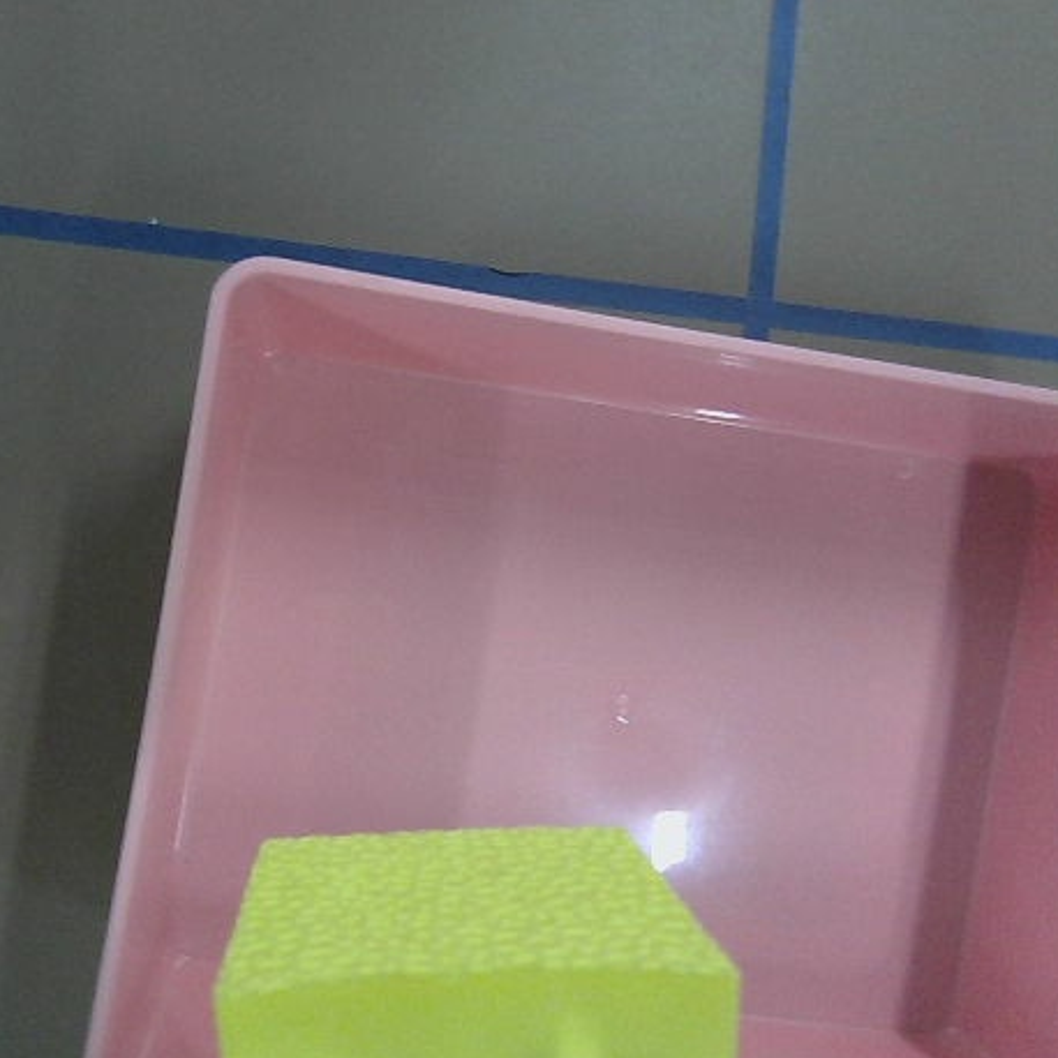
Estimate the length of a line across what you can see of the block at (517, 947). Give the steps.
Real size ~ 9.0 cm
Opposite edges: (229, 947), (717, 947)
Size in the image = 717 - 229 = 488 px
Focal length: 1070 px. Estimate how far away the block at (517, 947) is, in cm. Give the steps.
Distance from the camera = focal length * real size / size in the image = 1070 * 9.0 / 488 = 19.7 cm
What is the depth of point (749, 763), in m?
0.396
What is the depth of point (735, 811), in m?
0.396
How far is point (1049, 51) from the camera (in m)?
0.402
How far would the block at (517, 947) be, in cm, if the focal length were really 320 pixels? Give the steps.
Distance from the camera = focal length * real size / size in the image = 320 * 9.0 / 488 = 5.9 cm
